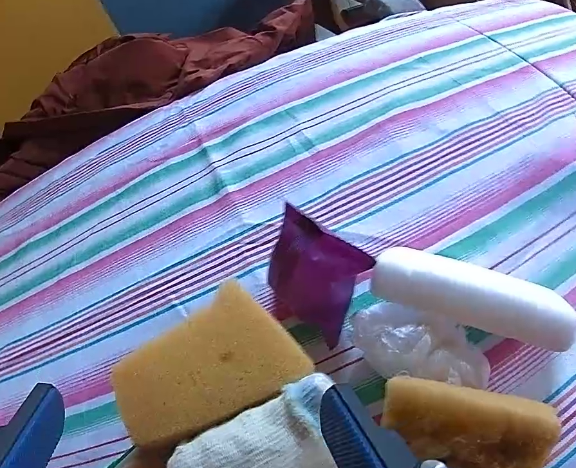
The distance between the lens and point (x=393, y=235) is 23.1 centimetres.
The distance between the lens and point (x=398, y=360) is 15.2 centimetres.
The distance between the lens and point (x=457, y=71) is 32.0 centimetres.
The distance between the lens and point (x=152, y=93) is 45.4 centimetres.
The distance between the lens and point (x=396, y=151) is 27.2 centimetres.
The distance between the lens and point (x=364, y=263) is 16.6 centimetres.
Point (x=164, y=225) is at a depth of 27.7 centimetres.
